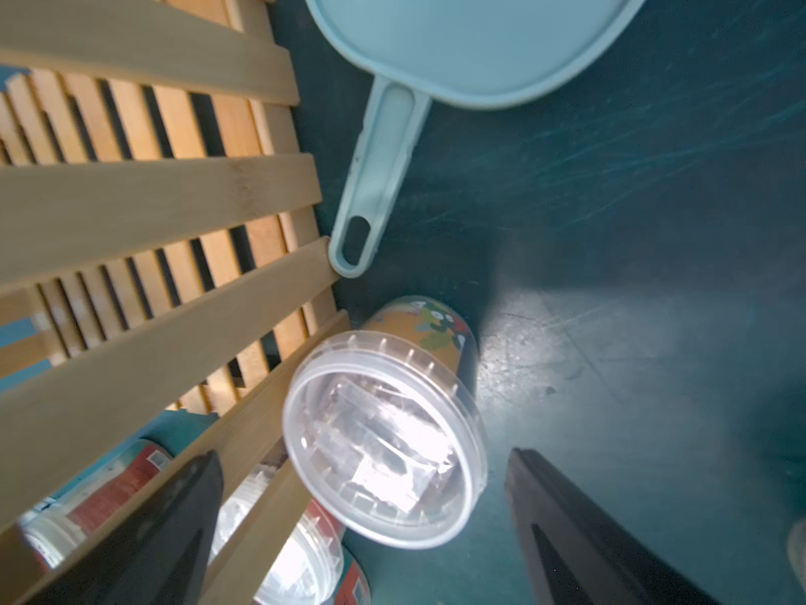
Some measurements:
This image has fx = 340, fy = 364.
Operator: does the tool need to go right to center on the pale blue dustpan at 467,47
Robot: yes
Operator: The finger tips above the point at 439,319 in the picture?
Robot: no
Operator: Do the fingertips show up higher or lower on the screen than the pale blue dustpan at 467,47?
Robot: lower
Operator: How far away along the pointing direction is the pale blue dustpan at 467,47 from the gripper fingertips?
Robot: 7.6 cm
